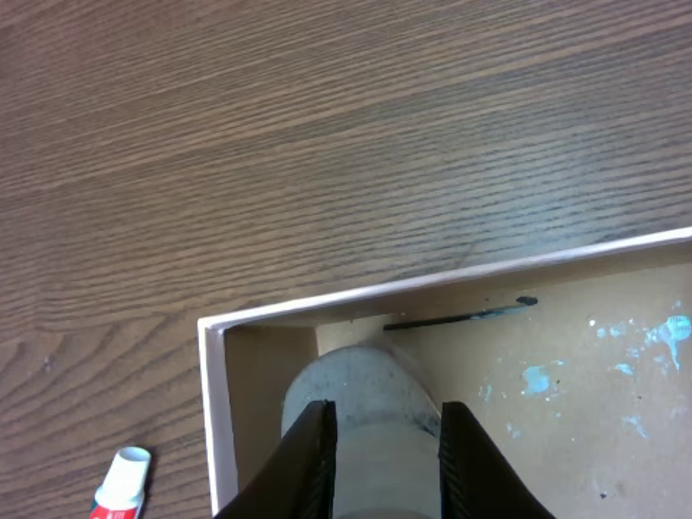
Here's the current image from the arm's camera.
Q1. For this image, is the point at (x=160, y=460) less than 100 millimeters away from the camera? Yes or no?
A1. No

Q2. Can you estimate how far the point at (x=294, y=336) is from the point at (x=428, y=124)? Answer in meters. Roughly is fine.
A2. 0.13 meters

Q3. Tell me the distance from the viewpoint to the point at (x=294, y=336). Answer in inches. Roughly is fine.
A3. 8 inches

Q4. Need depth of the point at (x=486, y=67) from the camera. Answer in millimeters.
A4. 238 millimeters

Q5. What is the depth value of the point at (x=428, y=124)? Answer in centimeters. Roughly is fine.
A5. 24 centimeters

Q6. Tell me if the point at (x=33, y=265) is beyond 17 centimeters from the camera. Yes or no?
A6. Yes

